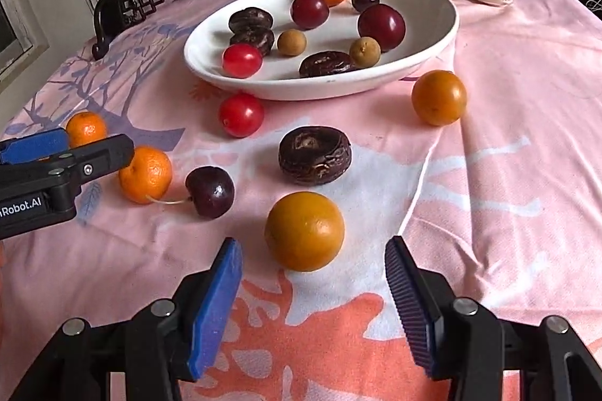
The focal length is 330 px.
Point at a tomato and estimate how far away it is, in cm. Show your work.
Pixel: (242, 115)
Edge pixels: (221, 125), (262, 104)
Size in the image = √((262 - 221)² + (125 - 104)²) = 46 px
Actual size ≈ 3.1 cm
Distance = focal length · actual size / size in the image = 330 · 3.1 / 46 = 22.2 cm
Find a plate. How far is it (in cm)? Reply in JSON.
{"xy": [432, 49], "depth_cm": 20.5}
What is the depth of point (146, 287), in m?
0.16
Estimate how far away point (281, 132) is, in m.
0.23
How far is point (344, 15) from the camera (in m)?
0.34
